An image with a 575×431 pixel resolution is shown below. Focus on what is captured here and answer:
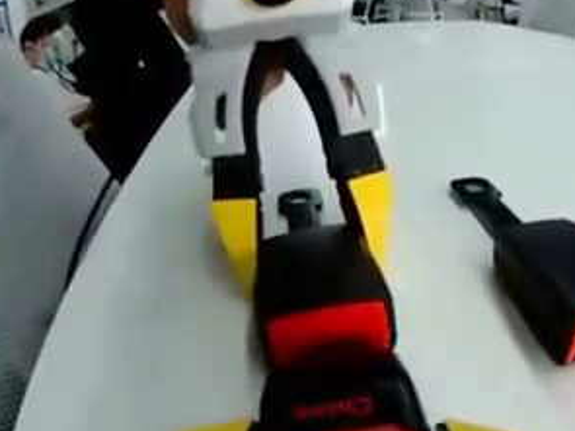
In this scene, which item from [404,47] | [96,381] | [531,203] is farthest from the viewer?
[404,47]

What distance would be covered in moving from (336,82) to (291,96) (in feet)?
1.153

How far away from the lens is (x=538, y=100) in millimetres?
410

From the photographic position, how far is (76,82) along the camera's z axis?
101.2cm

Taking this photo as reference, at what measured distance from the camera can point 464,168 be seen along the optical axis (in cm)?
27.9

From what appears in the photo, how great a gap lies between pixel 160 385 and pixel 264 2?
163 mm

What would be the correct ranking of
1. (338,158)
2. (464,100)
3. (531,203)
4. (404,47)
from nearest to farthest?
(338,158)
(531,203)
(464,100)
(404,47)

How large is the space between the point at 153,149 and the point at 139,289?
0.823ft

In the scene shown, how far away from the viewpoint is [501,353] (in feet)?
0.449

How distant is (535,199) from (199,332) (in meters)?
0.213

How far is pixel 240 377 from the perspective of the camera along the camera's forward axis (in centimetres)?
15.1

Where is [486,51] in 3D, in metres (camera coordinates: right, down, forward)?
(0.396, -0.346, 0.729)

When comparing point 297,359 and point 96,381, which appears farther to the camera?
point 96,381

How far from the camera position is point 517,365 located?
0.130 m

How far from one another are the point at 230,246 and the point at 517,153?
0.243 meters

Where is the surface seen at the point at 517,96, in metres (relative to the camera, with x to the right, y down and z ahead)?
(0.274, -0.151, 0.431)

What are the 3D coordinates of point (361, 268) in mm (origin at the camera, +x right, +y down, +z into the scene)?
(28, 20, 153)

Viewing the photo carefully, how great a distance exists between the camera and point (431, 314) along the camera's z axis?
163mm

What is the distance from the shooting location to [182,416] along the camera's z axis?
0.138 m

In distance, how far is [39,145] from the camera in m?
0.286

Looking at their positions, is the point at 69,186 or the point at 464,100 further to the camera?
the point at 464,100

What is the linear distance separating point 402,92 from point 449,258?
1.125 ft
